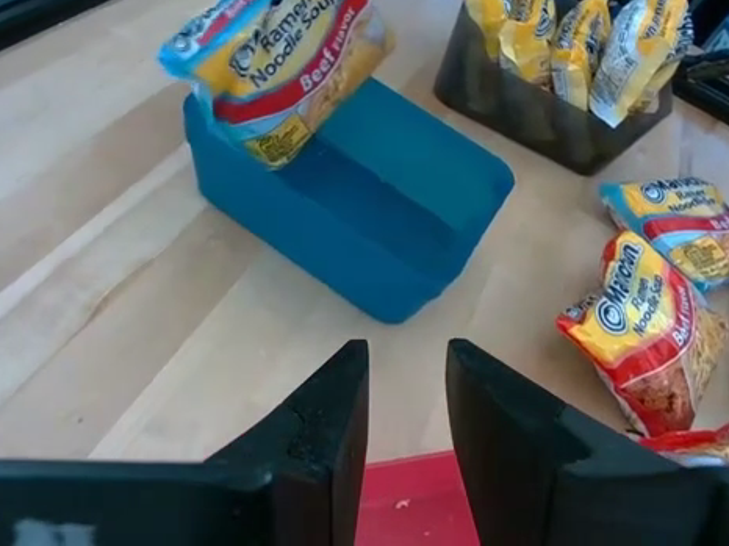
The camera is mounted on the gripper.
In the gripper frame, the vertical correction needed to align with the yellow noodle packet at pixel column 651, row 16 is 11 centimetres up.
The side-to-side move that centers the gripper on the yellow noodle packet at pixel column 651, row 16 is 22 centimetres right.
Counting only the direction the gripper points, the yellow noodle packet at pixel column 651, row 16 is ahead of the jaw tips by 35 centimetres.
